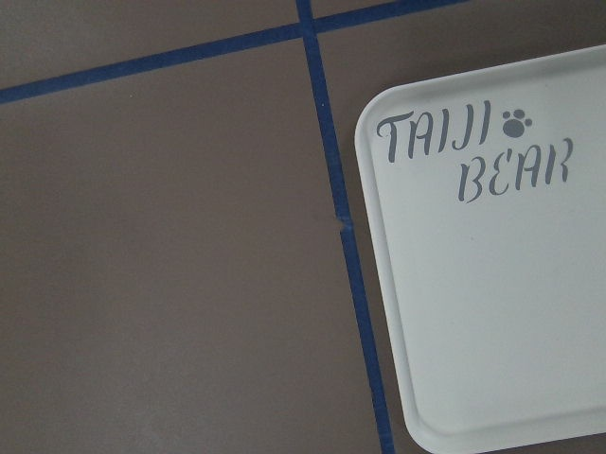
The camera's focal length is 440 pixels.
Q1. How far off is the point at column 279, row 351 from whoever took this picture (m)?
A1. ~0.328 m

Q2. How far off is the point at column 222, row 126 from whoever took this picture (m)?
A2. ~0.309 m

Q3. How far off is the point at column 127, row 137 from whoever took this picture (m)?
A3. ~0.313 m

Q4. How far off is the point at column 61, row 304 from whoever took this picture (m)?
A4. ~0.331 m

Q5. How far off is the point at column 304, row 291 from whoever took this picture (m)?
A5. ~0.322 m

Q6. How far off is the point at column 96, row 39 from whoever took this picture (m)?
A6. ~0.305 m

